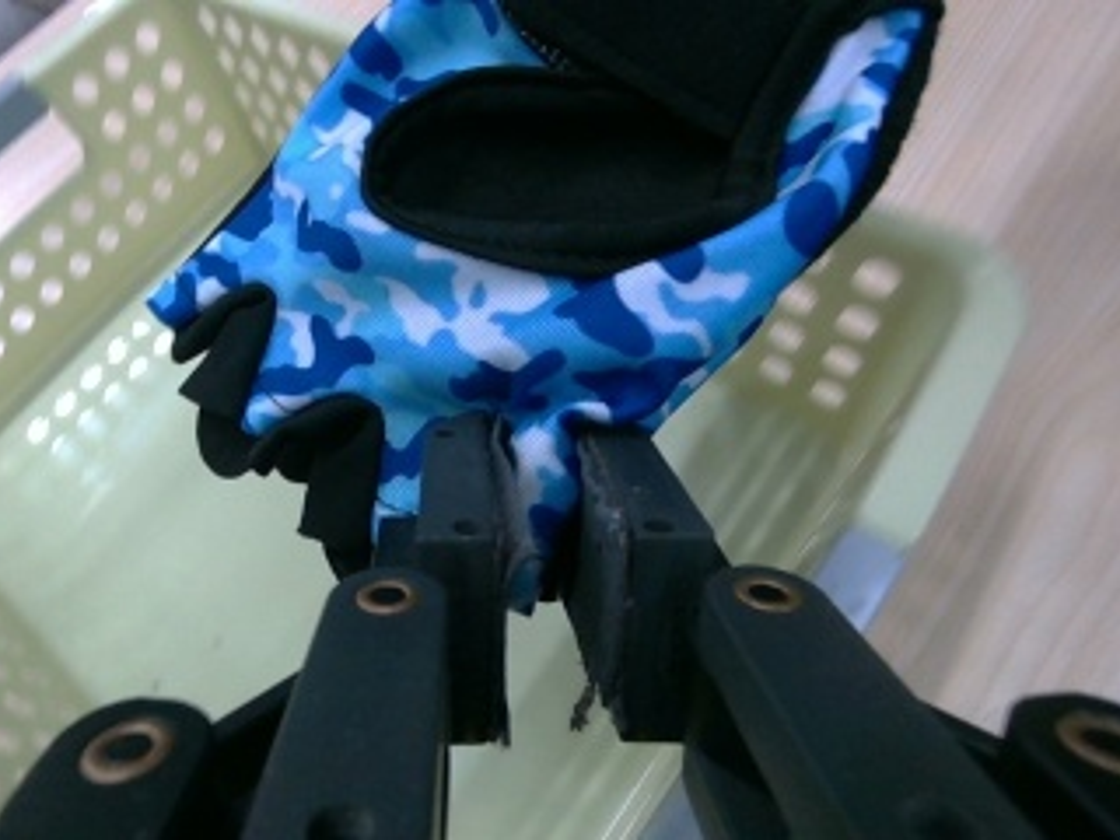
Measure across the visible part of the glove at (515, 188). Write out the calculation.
Actual size ≈ 6.1 cm
Opposite edges: (351, 51), (721, 361)
Size in pixels = sqrt((721 - 351)^2 + (361 - 51)^2) = 483 px
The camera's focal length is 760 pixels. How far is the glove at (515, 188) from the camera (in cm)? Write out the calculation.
Distance from the camera = focal length * actual size / size in pixels = 760 * 6.1 / 483 = 9.6 cm
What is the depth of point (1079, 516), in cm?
19.9
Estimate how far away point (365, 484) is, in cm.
10.3
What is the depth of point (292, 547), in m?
0.240
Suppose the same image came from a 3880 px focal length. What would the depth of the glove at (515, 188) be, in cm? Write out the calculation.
Distance from the camera = focal length * actual size / size in pixels = 3880 * 6.1 / 483 = 49.0 cm
